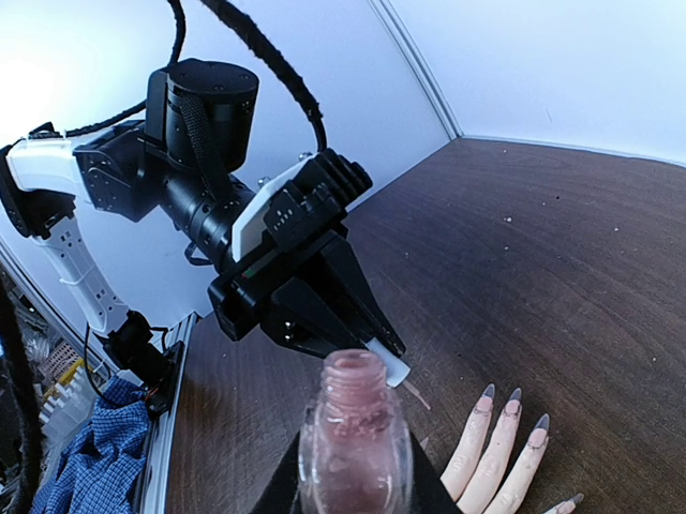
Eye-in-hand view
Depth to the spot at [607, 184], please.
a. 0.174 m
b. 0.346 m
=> b. 0.346 m
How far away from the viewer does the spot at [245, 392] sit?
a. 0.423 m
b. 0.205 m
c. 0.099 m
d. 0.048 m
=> a. 0.423 m
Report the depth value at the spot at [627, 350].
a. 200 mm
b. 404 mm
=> a. 200 mm
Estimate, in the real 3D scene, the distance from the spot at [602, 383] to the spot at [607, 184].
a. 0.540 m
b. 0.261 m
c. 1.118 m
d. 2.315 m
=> b. 0.261 m
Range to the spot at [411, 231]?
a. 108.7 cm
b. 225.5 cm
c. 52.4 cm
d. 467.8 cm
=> c. 52.4 cm
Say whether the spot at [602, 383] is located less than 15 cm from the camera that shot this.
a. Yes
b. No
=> b. No
